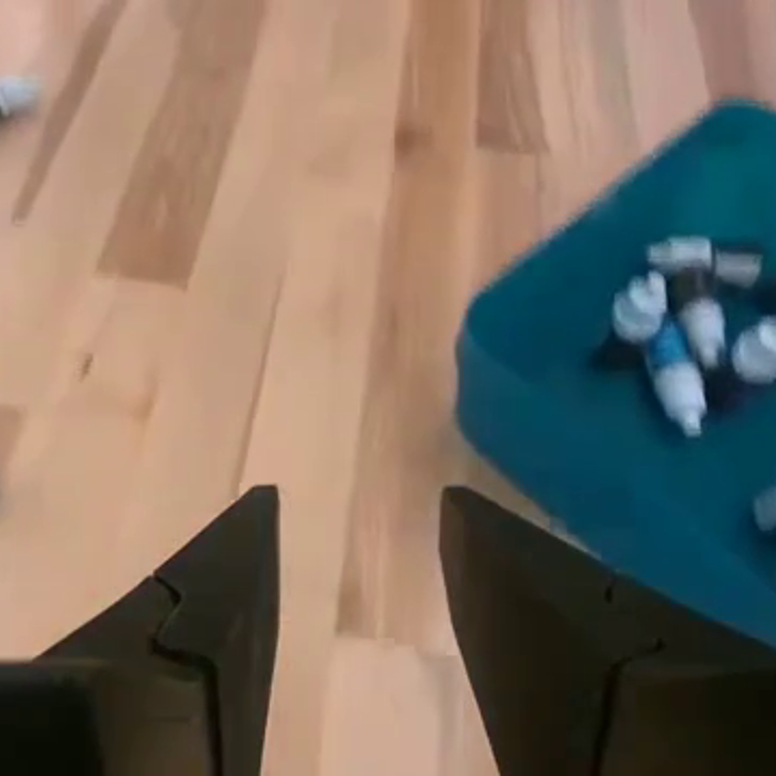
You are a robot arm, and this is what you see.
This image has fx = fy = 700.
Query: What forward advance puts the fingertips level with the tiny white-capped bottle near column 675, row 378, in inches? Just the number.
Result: 6.7
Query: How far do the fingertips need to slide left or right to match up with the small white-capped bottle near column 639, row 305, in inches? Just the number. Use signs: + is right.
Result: 4.9
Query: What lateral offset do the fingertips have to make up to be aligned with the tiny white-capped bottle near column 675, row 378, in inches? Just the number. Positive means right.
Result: 5.6
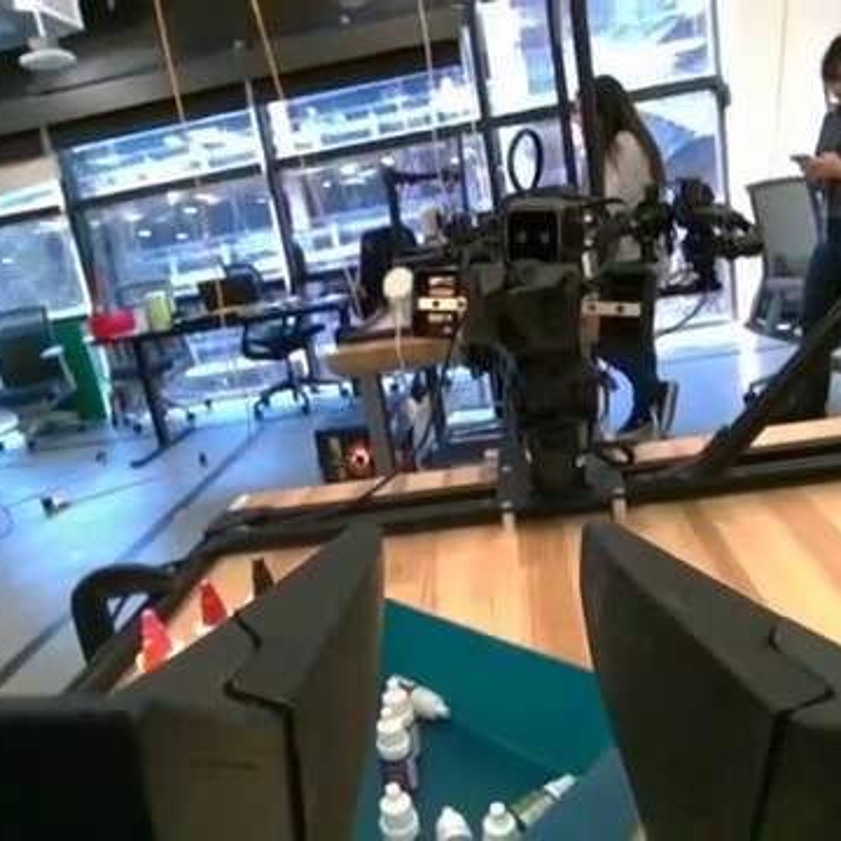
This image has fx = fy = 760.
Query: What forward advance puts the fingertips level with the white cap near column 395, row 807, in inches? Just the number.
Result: 6.9
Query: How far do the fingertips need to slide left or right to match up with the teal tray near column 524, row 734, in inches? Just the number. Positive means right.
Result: 1.9
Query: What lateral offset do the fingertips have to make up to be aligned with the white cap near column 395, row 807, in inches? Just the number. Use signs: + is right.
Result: -0.8
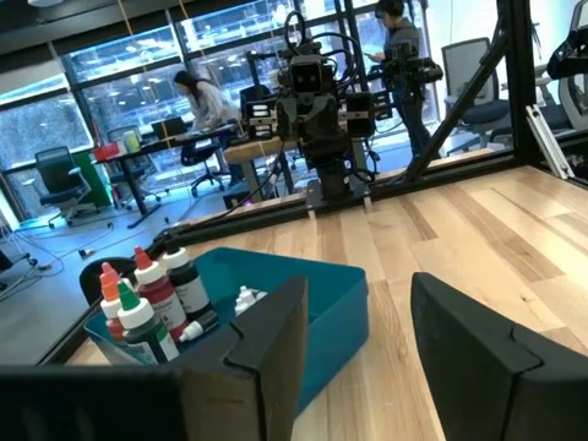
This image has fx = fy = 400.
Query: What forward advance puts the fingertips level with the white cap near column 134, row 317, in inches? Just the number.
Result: 7.8
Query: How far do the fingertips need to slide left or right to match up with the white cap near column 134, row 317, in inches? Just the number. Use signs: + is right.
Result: -7.0
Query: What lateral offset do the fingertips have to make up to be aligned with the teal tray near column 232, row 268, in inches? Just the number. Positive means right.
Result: -5.4
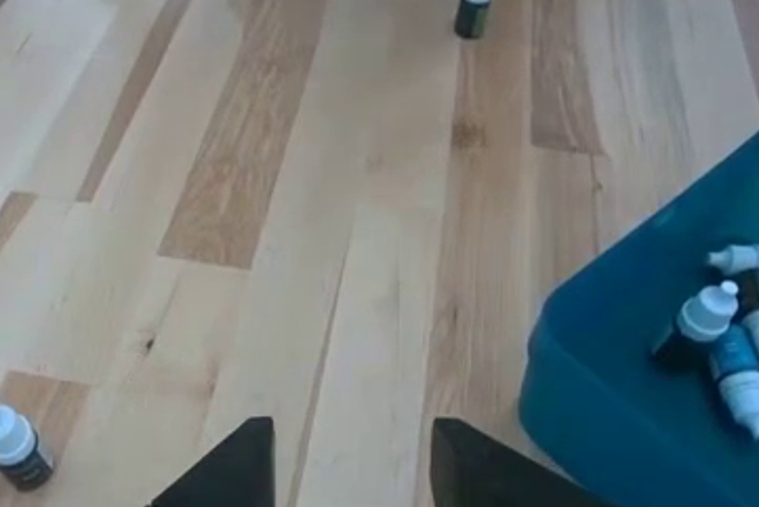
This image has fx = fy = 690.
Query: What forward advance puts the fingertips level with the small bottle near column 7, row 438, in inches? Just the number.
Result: 4.5
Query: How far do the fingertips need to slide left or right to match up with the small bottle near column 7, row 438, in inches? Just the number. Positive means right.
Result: -4.3
